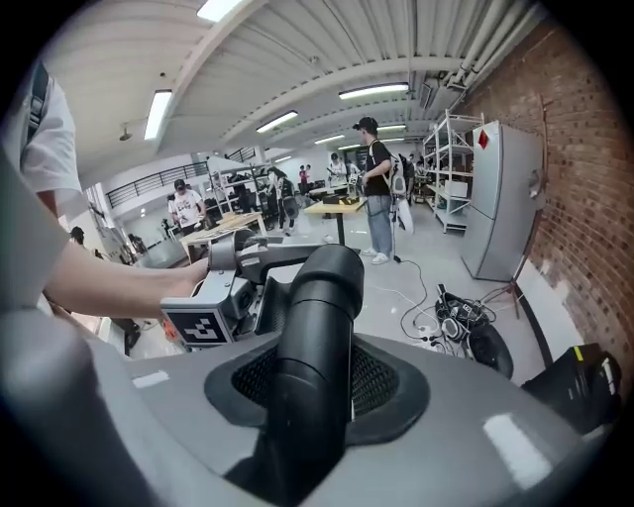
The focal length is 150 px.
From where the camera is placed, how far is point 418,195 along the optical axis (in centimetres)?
389.1

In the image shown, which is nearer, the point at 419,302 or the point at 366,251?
the point at 419,302

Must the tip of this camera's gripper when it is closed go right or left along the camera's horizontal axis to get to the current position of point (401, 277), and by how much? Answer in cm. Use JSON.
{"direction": "right", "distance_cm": 89.7}

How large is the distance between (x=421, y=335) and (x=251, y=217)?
2.21 metres

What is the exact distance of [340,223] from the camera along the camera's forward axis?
1.78 m

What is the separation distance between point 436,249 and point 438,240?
1.068ft

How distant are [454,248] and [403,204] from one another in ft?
3.70

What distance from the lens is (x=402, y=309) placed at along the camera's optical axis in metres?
1.12

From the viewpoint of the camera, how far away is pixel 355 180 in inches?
57.11

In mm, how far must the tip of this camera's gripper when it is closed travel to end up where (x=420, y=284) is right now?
1591

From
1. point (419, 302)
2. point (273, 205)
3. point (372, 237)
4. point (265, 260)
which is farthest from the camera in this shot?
point (273, 205)

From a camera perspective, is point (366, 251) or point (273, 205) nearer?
point (366, 251)

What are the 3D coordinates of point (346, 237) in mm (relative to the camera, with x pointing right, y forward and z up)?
(508, 2542, 378)

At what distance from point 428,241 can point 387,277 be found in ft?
3.73

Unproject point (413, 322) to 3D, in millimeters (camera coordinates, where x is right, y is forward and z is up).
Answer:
(748, 995, -488)

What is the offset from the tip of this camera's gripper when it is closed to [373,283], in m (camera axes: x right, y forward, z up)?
(0.587, 1.353, -0.196)

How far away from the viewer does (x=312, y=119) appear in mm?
3411

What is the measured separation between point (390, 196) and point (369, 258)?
805 millimetres

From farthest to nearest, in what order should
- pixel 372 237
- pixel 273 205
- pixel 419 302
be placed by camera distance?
pixel 273 205
pixel 372 237
pixel 419 302

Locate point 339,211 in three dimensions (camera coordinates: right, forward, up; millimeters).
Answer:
(225, 1453, 477)

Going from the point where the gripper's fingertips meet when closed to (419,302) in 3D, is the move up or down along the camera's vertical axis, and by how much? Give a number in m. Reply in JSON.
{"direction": "down", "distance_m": 0.324}

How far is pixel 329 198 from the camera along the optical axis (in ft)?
5.35

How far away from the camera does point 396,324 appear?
1.03m

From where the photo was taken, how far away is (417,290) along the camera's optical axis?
1.25 meters

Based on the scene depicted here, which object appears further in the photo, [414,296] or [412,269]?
[412,269]

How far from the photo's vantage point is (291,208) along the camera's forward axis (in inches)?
120.69

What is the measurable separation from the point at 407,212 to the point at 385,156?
0.61 meters
